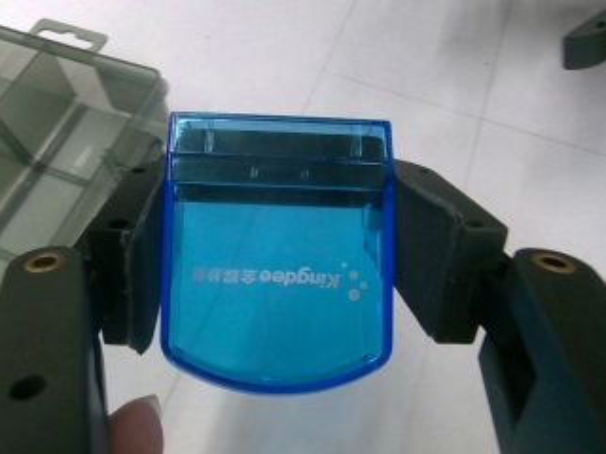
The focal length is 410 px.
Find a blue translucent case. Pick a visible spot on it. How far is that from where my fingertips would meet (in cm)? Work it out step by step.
Where the fingertips would meet: pixel (266, 209), depth ~ 10.8 cm
Blue translucent case: pixel (277, 279), depth ~ 8.1 cm
Forward = object depth - fingertip depth = 8.1 - 10.8 = -2.7 cm
Right of the fingertips ~ 0.1 cm
Down from the fingertips ~ 1.5 cm
Straight-line distance = sqrt(forward**2 + right**2 + down**2) = sqrt((-2.7)**2 + 0.1**2 + 1.5**2) = 3.1 cm
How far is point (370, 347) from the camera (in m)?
0.079
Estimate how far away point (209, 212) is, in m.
0.084
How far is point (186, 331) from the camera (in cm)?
8.0
